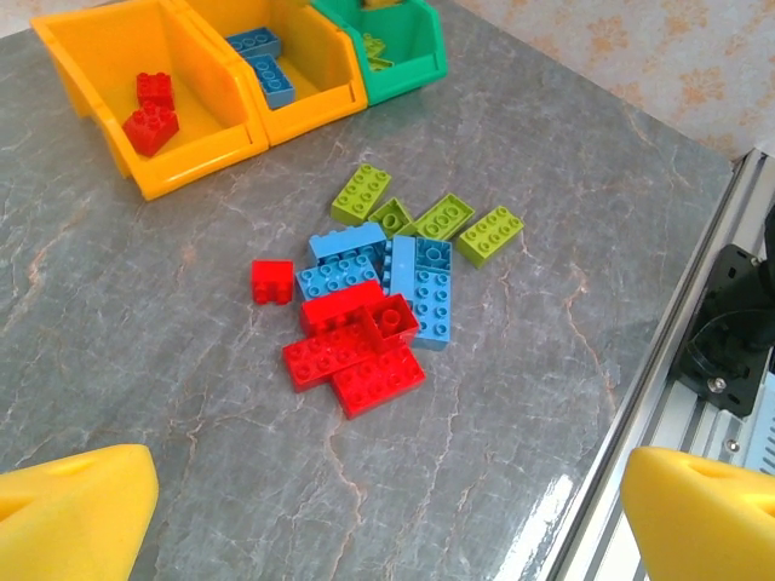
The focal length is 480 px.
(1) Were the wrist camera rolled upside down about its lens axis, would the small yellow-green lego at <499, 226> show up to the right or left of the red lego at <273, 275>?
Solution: Left.
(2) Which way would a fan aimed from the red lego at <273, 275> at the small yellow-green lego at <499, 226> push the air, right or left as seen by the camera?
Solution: Right.
